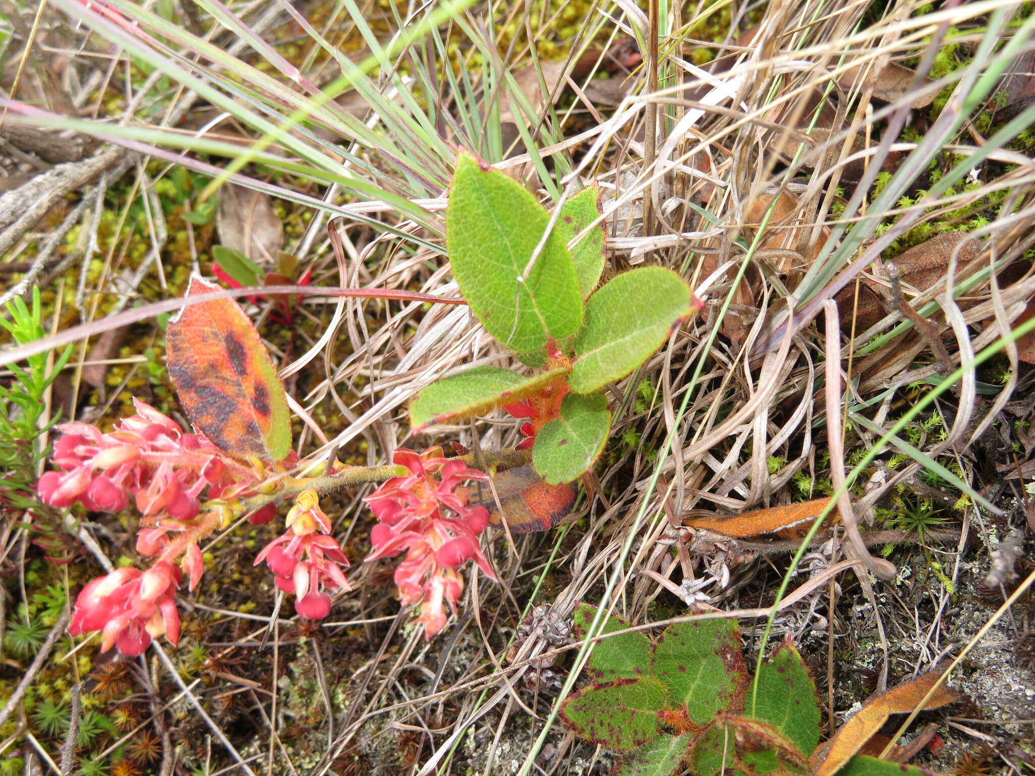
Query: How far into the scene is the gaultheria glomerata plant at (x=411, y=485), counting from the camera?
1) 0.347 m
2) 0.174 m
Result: 2
